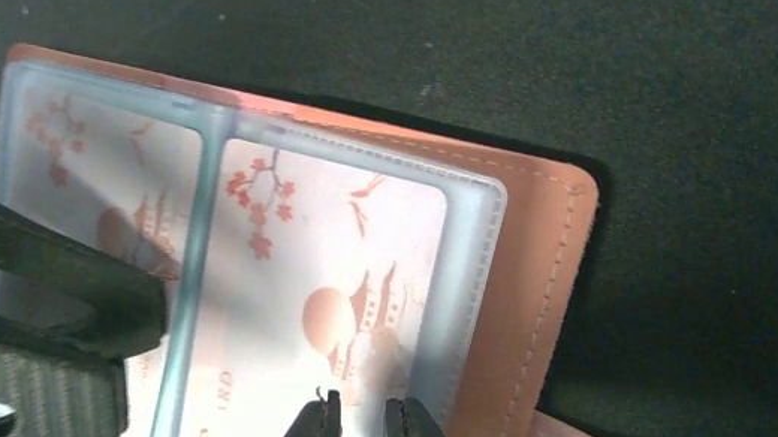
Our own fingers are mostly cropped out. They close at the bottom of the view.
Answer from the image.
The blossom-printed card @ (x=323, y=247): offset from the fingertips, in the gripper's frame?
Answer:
left by 0.7 centimetres, up by 2.1 centimetres, forward by 2.5 centimetres
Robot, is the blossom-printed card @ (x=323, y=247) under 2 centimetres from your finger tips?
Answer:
no
